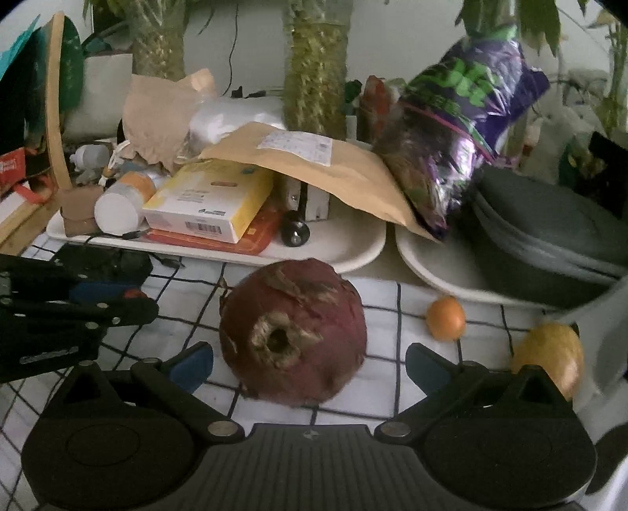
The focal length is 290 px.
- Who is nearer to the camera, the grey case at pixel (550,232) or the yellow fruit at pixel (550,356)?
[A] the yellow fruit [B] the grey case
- [A] the yellow fruit
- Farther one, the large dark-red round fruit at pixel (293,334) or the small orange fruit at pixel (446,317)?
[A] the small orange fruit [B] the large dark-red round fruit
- [A] the small orange fruit
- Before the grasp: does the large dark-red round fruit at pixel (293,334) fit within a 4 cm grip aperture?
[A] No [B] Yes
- [A] No
